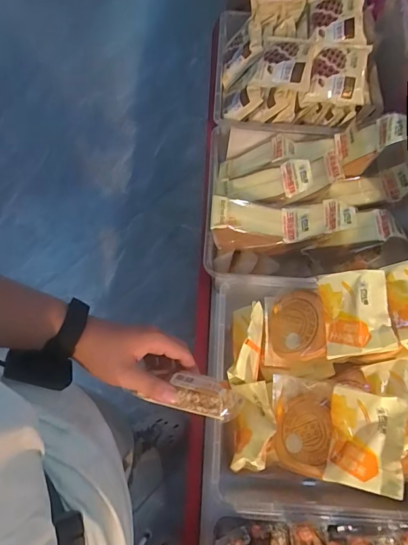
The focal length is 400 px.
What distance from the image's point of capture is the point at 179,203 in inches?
60.80

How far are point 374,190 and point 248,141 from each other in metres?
0.238

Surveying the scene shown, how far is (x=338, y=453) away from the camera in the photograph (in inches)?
18.35

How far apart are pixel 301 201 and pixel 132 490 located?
3.234 feet

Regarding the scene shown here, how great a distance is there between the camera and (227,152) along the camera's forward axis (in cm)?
75.6

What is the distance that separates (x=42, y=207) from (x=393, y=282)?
1405mm

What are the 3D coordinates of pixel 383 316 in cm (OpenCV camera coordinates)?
(22.5, 5.5, 50.4)

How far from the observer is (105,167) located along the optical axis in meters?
1.660

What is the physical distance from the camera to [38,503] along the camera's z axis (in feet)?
0.782

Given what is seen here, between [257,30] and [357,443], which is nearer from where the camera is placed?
[357,443]

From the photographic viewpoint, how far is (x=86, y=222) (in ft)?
5.125

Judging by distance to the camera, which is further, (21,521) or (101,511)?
(101,511)

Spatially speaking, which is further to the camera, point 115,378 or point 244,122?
point 244,122

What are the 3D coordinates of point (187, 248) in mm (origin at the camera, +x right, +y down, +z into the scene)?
(-64, -92, 1533)

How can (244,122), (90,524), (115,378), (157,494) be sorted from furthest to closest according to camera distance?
(157,494) > (244,122) > (115,378) > (90,524)

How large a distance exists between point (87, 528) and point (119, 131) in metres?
1.625

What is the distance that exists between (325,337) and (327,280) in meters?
0.076

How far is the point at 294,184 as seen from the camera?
25.89 inches

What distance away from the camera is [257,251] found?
0.655 meters

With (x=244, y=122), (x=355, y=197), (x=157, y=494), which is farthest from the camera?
(x=157, y=494)

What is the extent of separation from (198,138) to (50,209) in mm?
651

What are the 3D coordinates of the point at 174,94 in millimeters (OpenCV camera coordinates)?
(-127, -777, 1749)

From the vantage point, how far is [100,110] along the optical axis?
5.600 ft
